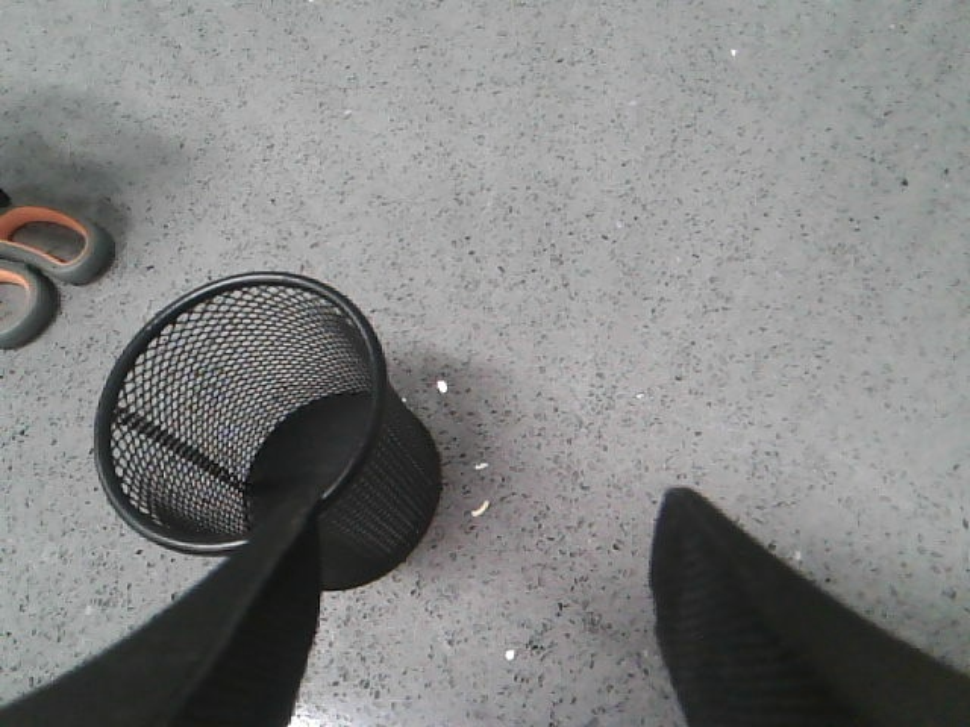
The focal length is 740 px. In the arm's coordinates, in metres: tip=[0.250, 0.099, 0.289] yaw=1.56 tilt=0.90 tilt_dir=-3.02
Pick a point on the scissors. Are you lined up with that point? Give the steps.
Scissors: at (28, 261)
Where the gripper would land if it went straight down: (578, 678)
Gap right in the image ≈ -0.256 m
Gap up in the image ≈ 0.202 m
Image right, in the arm's axes = (cos(yaw), sin(yaw)) = (cos(1.56), sin(1.56)) = (0.011, 1.000)
Image up, in the arm's axes = (-sin(yaw), cos(yaw)) = (-1.000, 0.011)
Move = gap right * image right + gap up * image up = -0.256 * (0.011, 1.000) + 0.202 * (-1.000, 0.011) = (-0.205, -0.254) m
Target = tip + move = (0.250, 0.099) + (-0.205, -0.254) = (0.045, -0.155) m
Length of the move = sqrt((-0.205)^2 + (-0.254)^2) = 0.326 m
Lined up (within 0.02 m)? 0.326 >= 0.02, so no
